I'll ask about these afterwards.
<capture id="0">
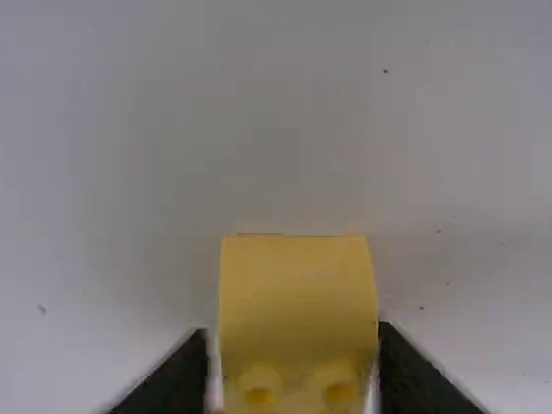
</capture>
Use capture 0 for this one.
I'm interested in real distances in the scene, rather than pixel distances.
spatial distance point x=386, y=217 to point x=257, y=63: 4.4 cm
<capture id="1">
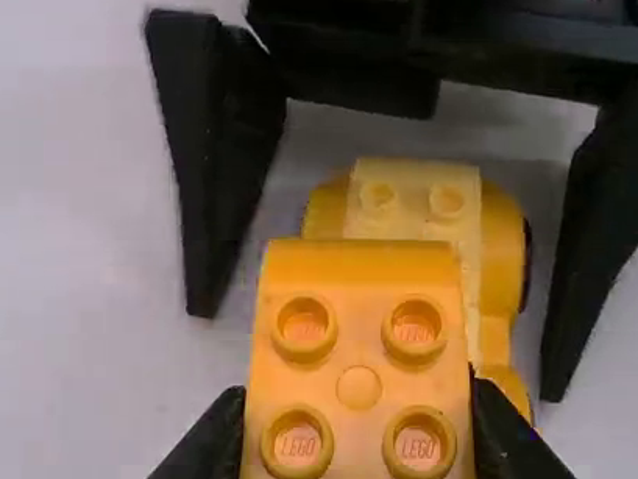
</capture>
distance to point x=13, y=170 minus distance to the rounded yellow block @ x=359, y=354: 12.0 cm
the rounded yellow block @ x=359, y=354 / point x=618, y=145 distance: 7.7 cm
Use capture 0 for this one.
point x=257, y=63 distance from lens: 6.6 cm
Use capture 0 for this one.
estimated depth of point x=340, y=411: 7.9 cm
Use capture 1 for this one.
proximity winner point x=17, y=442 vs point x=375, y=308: point x=375, y=308
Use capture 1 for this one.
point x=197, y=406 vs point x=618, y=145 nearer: point x=618, y=145
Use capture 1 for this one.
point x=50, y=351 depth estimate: 17.5 cm
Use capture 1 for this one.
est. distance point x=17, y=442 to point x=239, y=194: 8.4 cm
